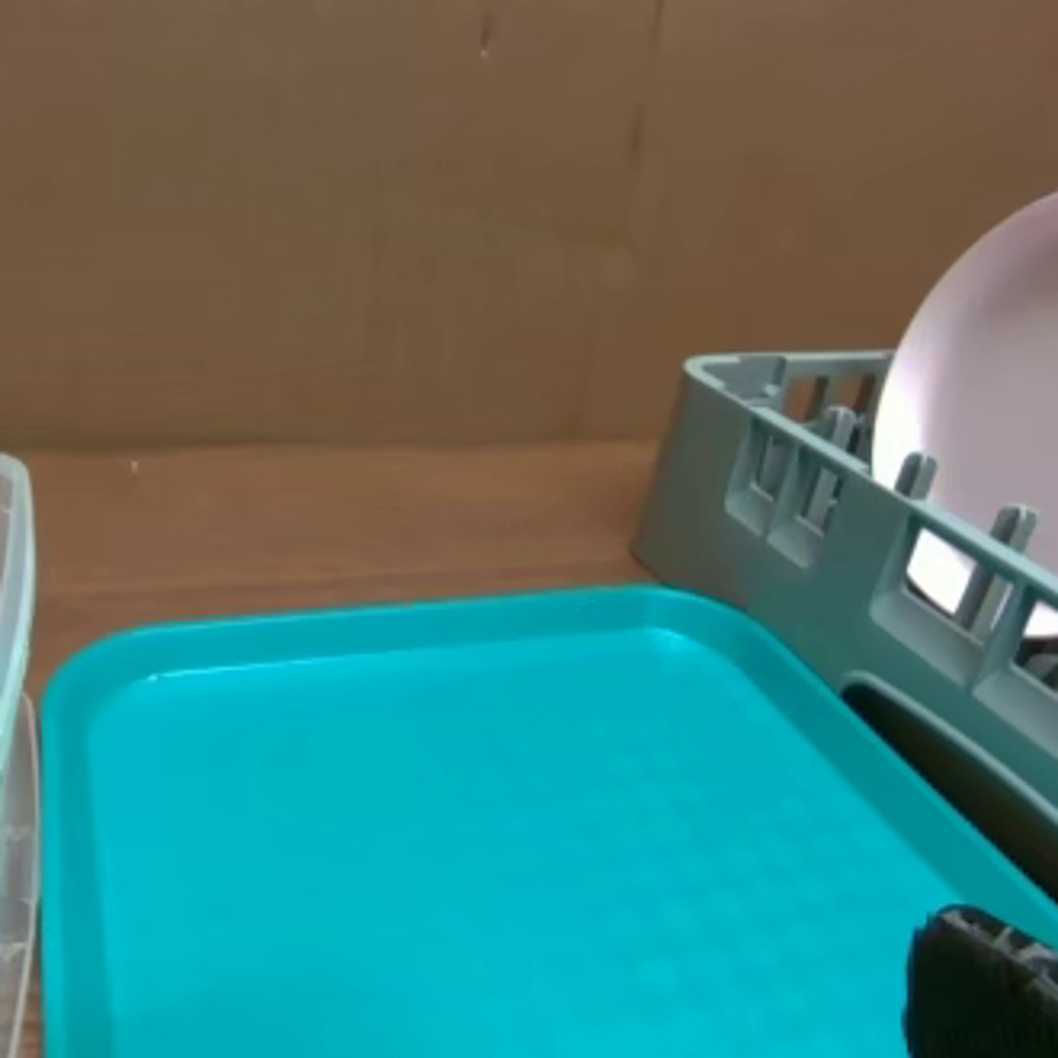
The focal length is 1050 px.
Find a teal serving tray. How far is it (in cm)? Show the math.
Location: (501, 867)
Opposite edges: (43, 870), (1014, 870)
Size in the image = 1014 − 43 = 971 px
Real size ≈ 30.8 cm
Distance from the camera = focal length × real size ÷ size in the image = 1050 × 30.8 ÷ 971 = 33.3 cm
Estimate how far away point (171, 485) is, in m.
0.560
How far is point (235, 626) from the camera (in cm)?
41.5
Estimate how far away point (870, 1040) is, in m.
0.290
